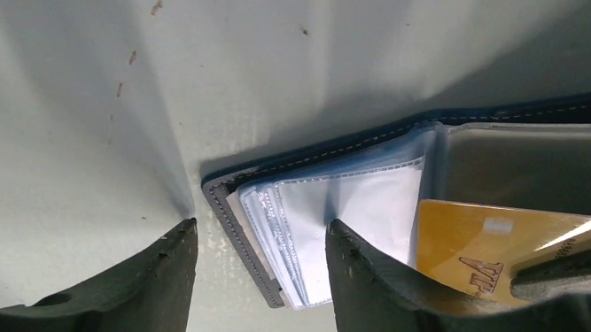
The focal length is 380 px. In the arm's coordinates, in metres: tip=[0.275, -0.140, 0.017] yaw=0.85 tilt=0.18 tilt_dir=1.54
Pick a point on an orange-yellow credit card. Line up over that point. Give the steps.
Orange-yellow credit card: at (479, 241)
Where the gripper would land: (259, 221)
Error right in the picture ≈ 0.080 m
Error up in the picture ≈ 0.003 m
Picture right, in the arm's axes = (cos(yaw), sin(yaw)) = (cos(0.85), sin(0.85)) = (0.660, 0.751)
Picture up, in the arm's axes = (-sin(yaw), cos(yaw)) = (-0.751, 0.660)
Move = error right × picture right + error up × picture up = 0.080 × (0.660, 0.751) + 0.003 × (-0.751, 0.660) = (0.051, 0.062) m
New position = tip + move = (0.275, -0.140) + (0.051, 0.062) = (0.326, -0.078) m
Distance to move = √(0.051² + 0.062²) = 0.080 m
Lined up before moving (within 0.02 m)? 0.080 ≥ 0.02, so no
